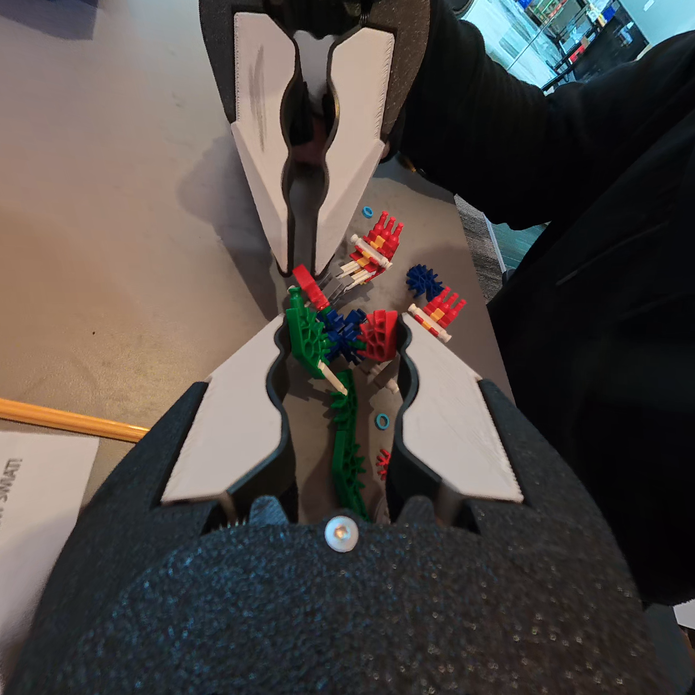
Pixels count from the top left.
Which is at less depth: the surface at (94, 364) or the surface at (502, 270)?

surface at (94, 364)

From where this photo was taken, how far away is the surface at (391, 333)? In millimetres, please.

130

i need the depth for the surface at (606, 596)
In millimetres, please.

47

